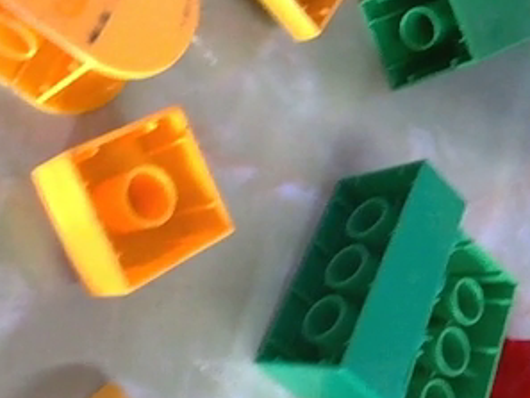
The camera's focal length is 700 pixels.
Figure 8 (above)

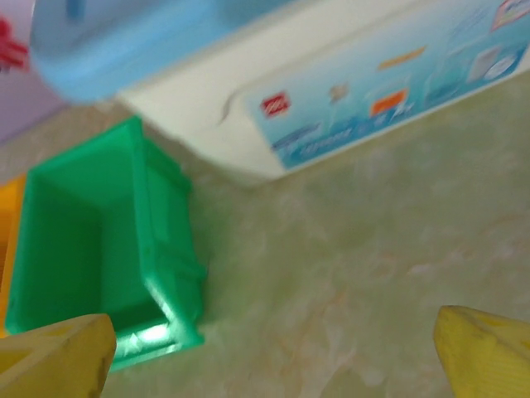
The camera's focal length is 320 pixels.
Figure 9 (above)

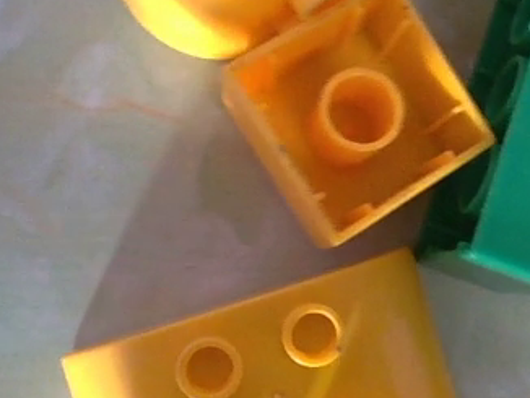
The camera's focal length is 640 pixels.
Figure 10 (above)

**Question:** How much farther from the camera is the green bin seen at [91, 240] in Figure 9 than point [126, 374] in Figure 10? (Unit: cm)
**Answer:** 21.4cm

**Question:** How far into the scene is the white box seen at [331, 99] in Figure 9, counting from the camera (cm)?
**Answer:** 20.2cm

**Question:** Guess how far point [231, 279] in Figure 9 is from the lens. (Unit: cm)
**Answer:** 26.4cm

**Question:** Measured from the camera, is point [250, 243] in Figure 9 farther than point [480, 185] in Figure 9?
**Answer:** Yes

